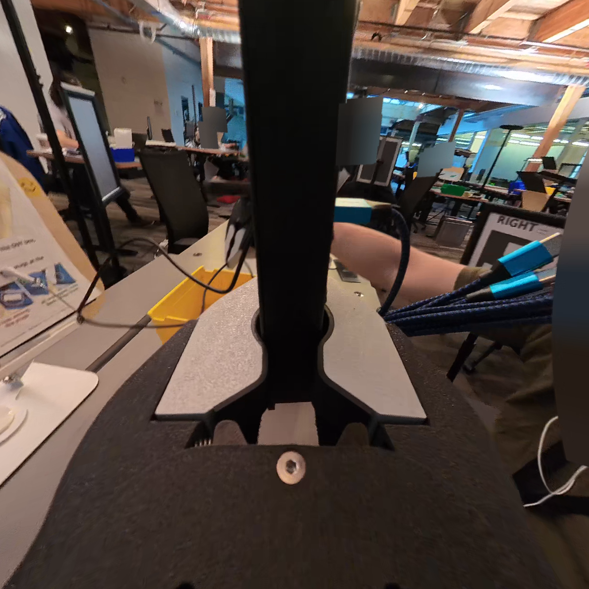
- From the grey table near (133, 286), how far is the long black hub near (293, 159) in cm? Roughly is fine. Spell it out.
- Seventy-seven centimetres.
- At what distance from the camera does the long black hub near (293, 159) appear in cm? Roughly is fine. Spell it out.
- Five centimetres.
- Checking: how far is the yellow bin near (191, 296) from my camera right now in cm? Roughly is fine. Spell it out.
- Fifty-seven centimetres.
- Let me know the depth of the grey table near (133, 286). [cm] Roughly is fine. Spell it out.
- Sixty-eight centimetres.
